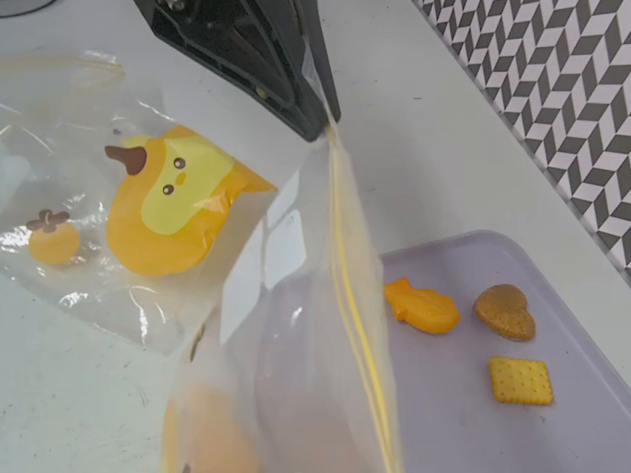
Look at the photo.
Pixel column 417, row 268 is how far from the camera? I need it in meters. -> about 0.432 m
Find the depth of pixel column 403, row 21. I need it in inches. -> about 30.7 in
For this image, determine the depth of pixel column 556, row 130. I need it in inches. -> about 22.0 in
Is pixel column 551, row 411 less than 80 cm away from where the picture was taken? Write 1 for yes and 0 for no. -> 1
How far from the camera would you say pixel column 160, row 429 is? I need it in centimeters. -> about 28.7 cm
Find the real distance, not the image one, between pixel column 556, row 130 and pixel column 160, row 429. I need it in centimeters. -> about 51.5 cm
